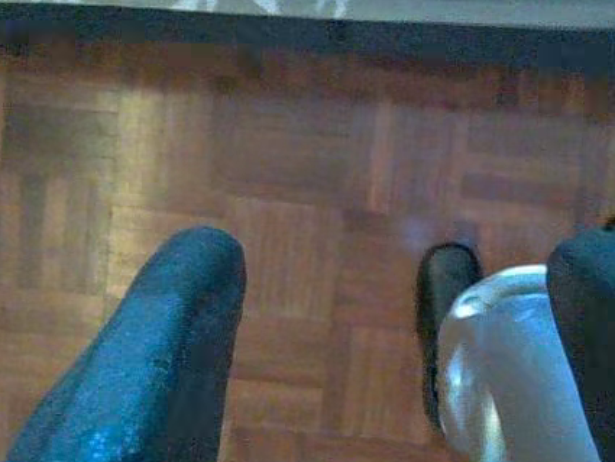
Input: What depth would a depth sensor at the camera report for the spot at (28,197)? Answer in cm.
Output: 68.2
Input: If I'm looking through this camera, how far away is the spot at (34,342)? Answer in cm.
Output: 69.8
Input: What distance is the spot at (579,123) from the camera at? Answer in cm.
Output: 60.4
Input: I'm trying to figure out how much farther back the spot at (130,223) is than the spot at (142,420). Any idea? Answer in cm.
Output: 61.2
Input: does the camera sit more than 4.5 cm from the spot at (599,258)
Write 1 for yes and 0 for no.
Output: 1
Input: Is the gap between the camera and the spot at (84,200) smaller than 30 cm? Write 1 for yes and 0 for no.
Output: 0
